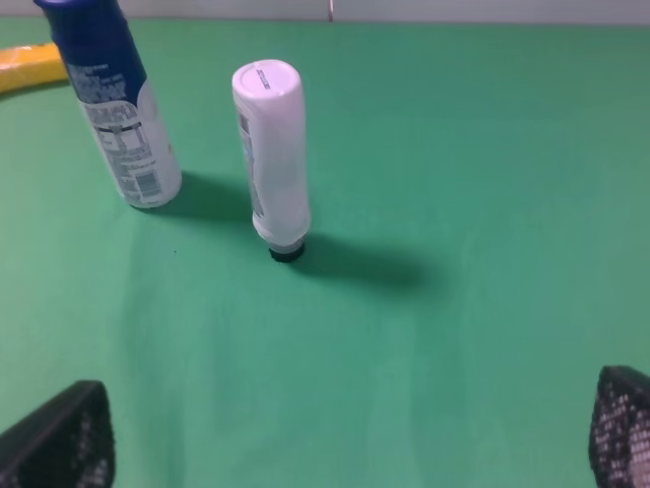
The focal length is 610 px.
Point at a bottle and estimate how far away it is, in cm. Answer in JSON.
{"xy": [91, 35], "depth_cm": 34.8}
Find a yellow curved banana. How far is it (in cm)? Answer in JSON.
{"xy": [25, 65], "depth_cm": 55.1}
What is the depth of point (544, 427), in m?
0.340
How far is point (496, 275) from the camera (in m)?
0.409
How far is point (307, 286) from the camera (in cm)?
41.1
